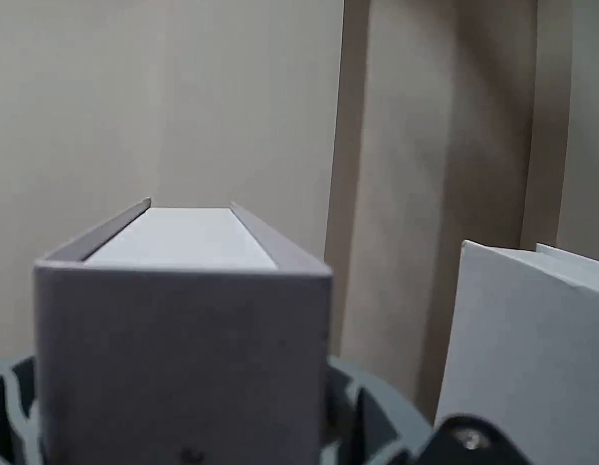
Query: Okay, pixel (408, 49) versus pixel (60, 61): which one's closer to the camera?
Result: Pixel (60, 61)
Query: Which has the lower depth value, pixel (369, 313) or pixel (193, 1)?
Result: Pixel (193, 1)
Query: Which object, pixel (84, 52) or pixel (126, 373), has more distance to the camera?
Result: Pixel (84, 52)
